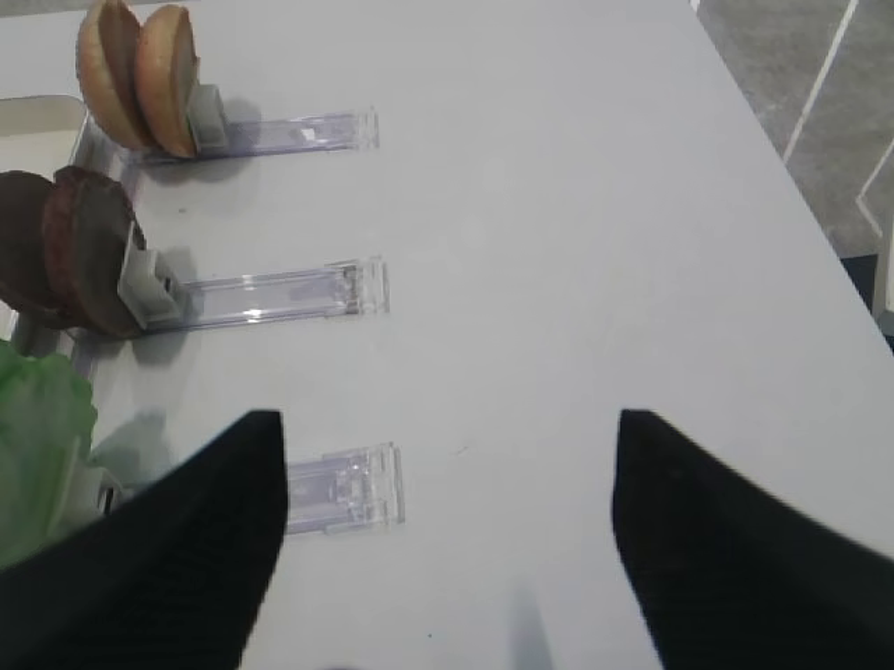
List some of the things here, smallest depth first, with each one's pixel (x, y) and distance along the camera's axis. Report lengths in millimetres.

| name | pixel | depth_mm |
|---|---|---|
| green toy lettuce | [48, 415] | 291 |
| clear plastic rail | [361, 489] | 337 |
| toy burger bun | [109, 34] | 413 |
| clear plastic rail | [358, 286] | 414 |
| toy burger bun | [165, 63] | 418 |
| clear plastic rail | [358, 129] | 503 |
| white tray | [38, 134] | 504 |

